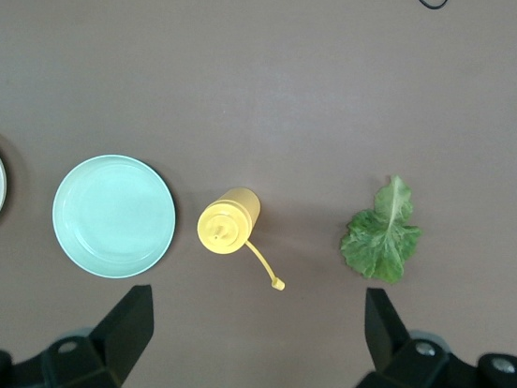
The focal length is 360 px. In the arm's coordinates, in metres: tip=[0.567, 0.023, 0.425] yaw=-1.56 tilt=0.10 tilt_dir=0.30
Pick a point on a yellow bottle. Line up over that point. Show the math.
Yellow bottle: at (225, 224)
Where the gripper would land: (285, 196)
Gap right in the picture ≈ -0.067 m
Gap up in the picture ≈ -0.015 m
Picture right, in the arm's axes = (cos(yaw), sin(yaw)) = (cos(-1.56), sin(-1.56)) = (0.011, -1.000)
Picture up, in the arm's axes = (-sin(yaw), cos(yaw)) = (1.000, 0.011)
Move = gap right × picture right + gap up × picture up = -0.067 × (0.011, -1.000) + (-0.015) × (1.000, 0.011) = (-0.016, 0.067) m
New position = tip + move = (0.567, 0.023) + (-0.016, 0.067) = (0.551, 0.090) m
Distance to move = √((-0.016)² + 0.067²) = 0.069 m
Lined up before the move (within 0.02 m)? 0.069 ≥ 0.02, so no
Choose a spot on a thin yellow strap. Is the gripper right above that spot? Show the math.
Thin yellow strap: at (277, 284)
Where the gripper would land: (285, 196)
Gap right in the picture ≈ -0.011 m
Gap up in the picture ≈ -0.116 m
Picture right, in the arm's axes = (cos(yaw), sin(yaw)) = (cos(-1.56), sin(-1.56)) = (0.011, -1.000)
Picture up, in the arm's axes = (-sin(yaw), cos(yaw)) = (1.000, 0.011)
Move = gap right × picture right + gap up × picture up = -0.011 × (0.011, -1.000) + (-0.116) × (1.000, 0.011) = (-0.116, 0.010) m
New position = tip + move = (0.567, 0.023) + (-0.116, 0.010) = (0.451, 0.033) m
Distance to move = √((-0.116)² + 0.010²) = 0.116 m
Lined up (within 0.02 m)? 0.116 ≥ 0.02, so no
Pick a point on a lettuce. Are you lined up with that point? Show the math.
Lettuce: at (376, 245)
Where the gripper would land: (285, 196)
Gap right in the picture ≈ 0.143 m
Gap up in the picture ≈ -0.078 m
Picture right, in the arm's axes = (cos(yaw), sin(yaw)) = (cos(-1.56), sin(-1.56)) = (0.011, -1.000)
Picture up, in the arm's axes = (-sin(yaw), cos(yaw)) = (1.000, 0.011)
Move = gap right × picture right + gap up × picture up = 0.143 × (0.011, -1.000) + (-0.078) × (1.000, 0.011) = (-0.076, -0.144) m
New position = tip + move = (0.567, 0.023) + (-0.076, -0.144) = (0.491, -0.121) m
Distance to move = √((-0.076)² + (-0.144)²) = 0.163 m
Lined up (within 0.02 m)? 0.163 ≥ 0.02, so no
